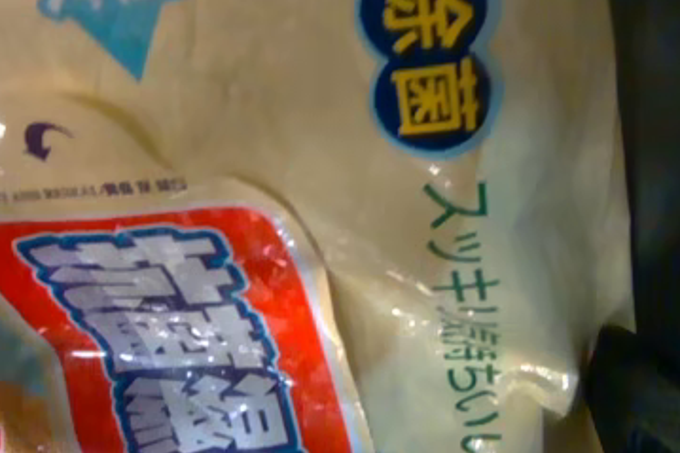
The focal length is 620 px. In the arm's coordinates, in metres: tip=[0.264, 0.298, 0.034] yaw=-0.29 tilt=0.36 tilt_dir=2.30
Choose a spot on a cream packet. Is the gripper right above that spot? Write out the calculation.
Cream packet: pixel (258, 90)
Where the gripper would land: (290, 365)
Offset right in the picture ≈ -0.001 m
Offset up in the picture ≈ 0.045 m
Picture right, in the arm's axes = (cos(yaw), sin(yaw)) = (cos(-0.29), sin(-0.29)) = (0.958, -0.286)
Picture up, in the arm's axes = (-sin(yaw), cos(yaw)) = (0.286, 0.958)
Move = offset right × picture right + offset up × picture up = -0.001 × (0.958, -0.286) + 0.045 × (0.286, 0.958) = (0.012, 0.043) m
Target = tip + move = (0.264, 0.298) + (0.012, 0.043) = (0.276, 0.341) m
Distance to move = √(0.012² + 0.043²) = 0.045 m
Lined up (within 0.02 m)? 0.045 ≥ 0.02, so no
